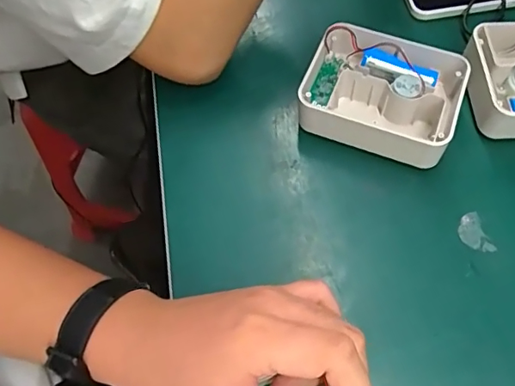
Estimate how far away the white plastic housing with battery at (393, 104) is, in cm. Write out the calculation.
Edges: (305, 73), (458, 117)
Real span ≈ 13.8 cm
Span in pixels = √((458 - 305)² + (117 - 73)²) = 159 px
Focal length ≈ 490 px
Depth = focal length · real span / span in pixels = 490 · 13.8 / 159 = 42.5 cm
